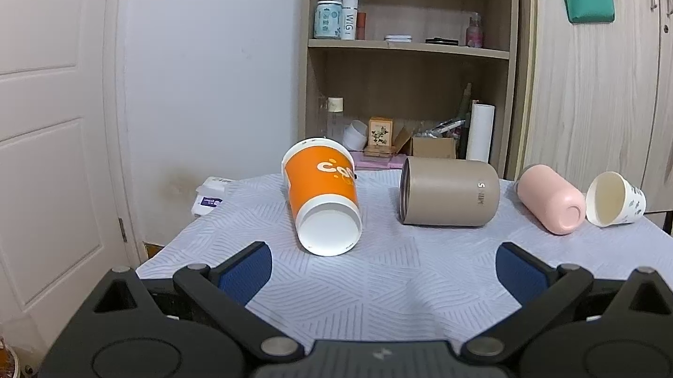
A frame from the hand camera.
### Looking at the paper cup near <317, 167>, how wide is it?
Looks like 6.6 centimeters.

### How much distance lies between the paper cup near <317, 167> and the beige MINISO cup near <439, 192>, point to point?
roughly 13.0 centimeters

